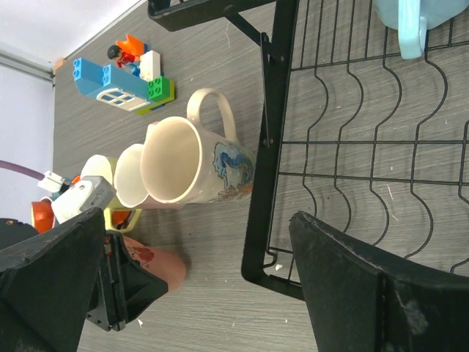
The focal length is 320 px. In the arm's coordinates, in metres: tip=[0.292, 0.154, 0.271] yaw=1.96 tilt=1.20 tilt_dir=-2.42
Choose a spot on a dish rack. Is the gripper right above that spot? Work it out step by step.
Dish rack: at (386, 157)
Going straight down, the gripper lands at: (349, 232)
Offset right in the picture: about 0.044 m
Offset up in the picture: about 0.076 m
Picture right, in the arm's axes = (cos(yaw), sin(yaw)) = (cos(1.96), sin(1.96)) = (-0.379, 0.925)
Picture up, in the arm's axes = (-sin(yaw), cos(yaw)) = (-0.925, -0.379)
Move = offset right * picture right + offset up * picture up = 0.044 * (-0.379, 0.925) + 0.076 * (-0.925, -0.379) = (-0.087, 0.012) m
Goal = tip + move = (0.292, 0.154) + (-0.087, 0.012) = (0.205, 0.166) m
Distance to move = sqrt((-0.087)^2 + 0.012^2) = 0.088 m
Lined up (within 0.02 m)? 0.088 >= 0.02, so no
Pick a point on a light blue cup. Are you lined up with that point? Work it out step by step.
Light blue cup: at (412, 16)
Going straight down, the gripper lands at: (349, 232)
Offset right in the picture: about 0.088 m
Offset up in the picture: about 0.164 m
Picture right, in the arm's axes = (cos(yaw), sin(yaw)) = (cos(1.96), sin(1.96)) = (-0.379, 0.925)
Picture up, in the arm's axes = (-sin(yaw), cos(yaw)) = (-0.925, -0.379)
Move = offset right * picture right + offset up * picture up = 0.088 * (-0.379, 0.925) + 0.164 * (-0.925, -0.379) = (-0.185, 0.019) m
Goal = tip + move = (0.292, 0.154) + (-0.185, 0.019) = (0.107, 0.173) m
Distance to move = sqrt((-0.185)^2 + 0.019^2) = 0.186 m
Lined up (within 0.02 m)? 0.186 >= 0.02, so no
